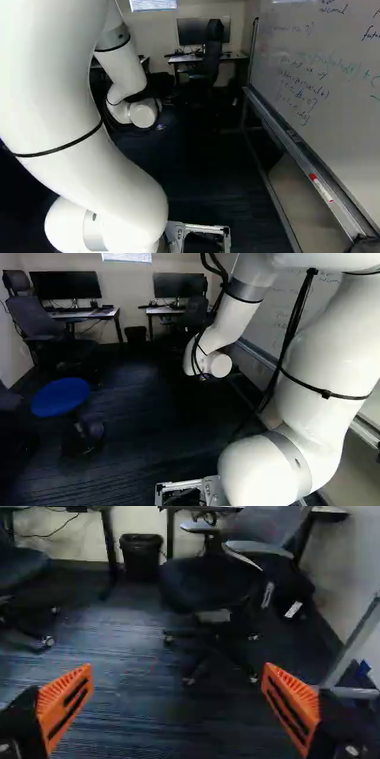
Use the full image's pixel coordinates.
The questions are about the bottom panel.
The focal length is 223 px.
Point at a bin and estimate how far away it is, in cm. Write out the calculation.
Location: (142, 556)
Endpoints: (139, 581), (141, 534)
Size in the image = √((141 − 139)² + (581 − 534)²) = 47 px
True size ≈ 42.3 cm
Distance = focal length × true size ÷ size in the image = 223 × 42.3 ÷ 47 = 200.7 cm
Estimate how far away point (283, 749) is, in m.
0.962
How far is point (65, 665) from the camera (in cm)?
129.9
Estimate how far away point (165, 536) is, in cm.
211.5
